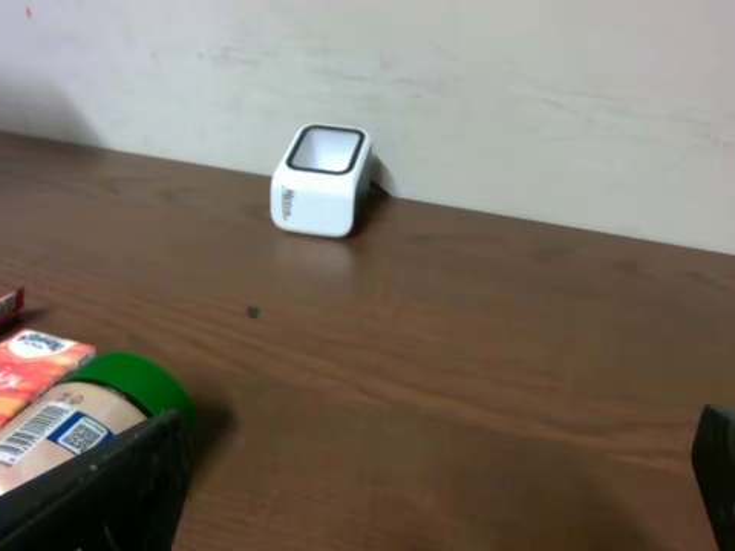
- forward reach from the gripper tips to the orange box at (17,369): 0.164m
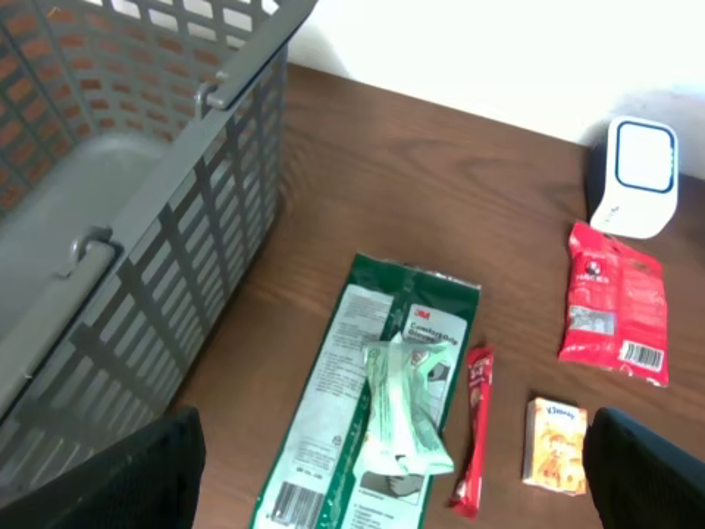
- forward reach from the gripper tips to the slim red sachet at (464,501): 0.201m
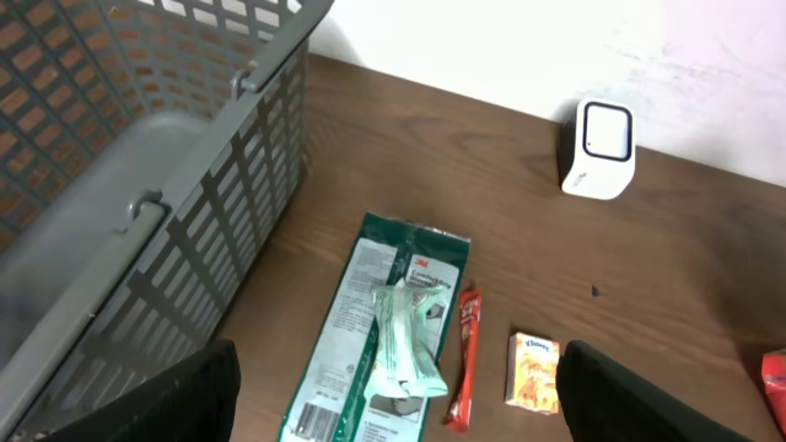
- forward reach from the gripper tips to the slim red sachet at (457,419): 0.201m
